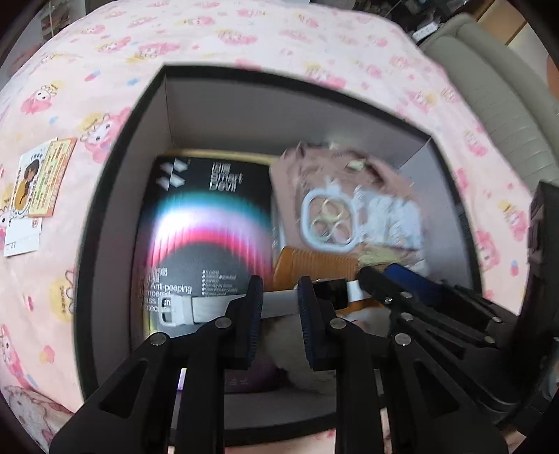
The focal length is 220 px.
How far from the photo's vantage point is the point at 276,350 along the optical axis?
115 mm

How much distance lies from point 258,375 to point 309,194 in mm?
141

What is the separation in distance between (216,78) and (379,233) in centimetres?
19.4

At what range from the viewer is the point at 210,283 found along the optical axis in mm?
138

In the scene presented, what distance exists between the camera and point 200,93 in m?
0.150

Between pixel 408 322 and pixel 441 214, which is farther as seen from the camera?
pixel 441 214

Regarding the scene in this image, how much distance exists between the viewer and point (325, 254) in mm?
157

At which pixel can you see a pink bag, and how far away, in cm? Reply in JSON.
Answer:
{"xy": [349, 164], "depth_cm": 20.7}

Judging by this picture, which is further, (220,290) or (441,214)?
(441,214)

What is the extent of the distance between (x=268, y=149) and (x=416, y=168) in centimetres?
19.0

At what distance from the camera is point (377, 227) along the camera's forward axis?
0.587ft

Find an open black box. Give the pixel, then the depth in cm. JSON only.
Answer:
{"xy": [115, 181], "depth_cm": 9.2}

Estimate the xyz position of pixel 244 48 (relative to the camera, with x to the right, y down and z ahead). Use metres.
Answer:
(-0.063, -0.334, 0.292)

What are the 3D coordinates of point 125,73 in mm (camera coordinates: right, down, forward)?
(-244, -248, 208)

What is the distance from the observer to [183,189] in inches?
6.10

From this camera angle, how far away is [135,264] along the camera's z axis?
126mm

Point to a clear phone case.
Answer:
(335, 223)

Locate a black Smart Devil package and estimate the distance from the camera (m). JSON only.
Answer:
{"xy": [210, 223], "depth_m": 0.152}

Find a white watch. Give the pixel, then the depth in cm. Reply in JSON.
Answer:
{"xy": [210, 310], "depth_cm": 12.6}

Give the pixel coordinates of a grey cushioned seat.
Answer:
(488, 87)

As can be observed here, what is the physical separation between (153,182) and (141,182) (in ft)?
0.054

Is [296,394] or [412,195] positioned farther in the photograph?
[412,195]

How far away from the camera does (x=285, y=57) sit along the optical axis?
1.031 ft
